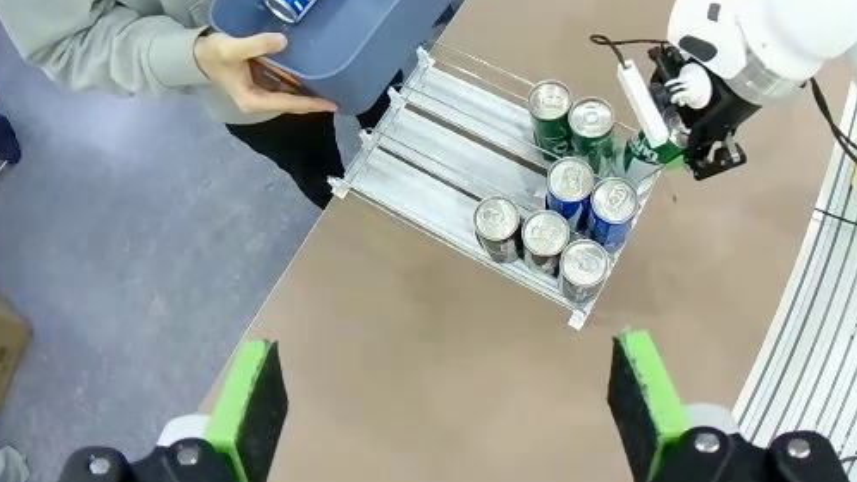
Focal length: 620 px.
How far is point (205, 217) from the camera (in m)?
1.866
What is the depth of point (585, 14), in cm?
89.9
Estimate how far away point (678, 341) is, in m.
0.702
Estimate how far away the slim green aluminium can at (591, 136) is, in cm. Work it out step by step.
Physical span: about 4.7 cm
Endpoints: (572, 137), (614, 136)
Span in pixels = sqrt((614 - 572)^2 + (137 - 136)^2) = 42 px
Depth = focal length * physical span / span in pixels = 620 * 4.7 / 42 = 69.4 cm
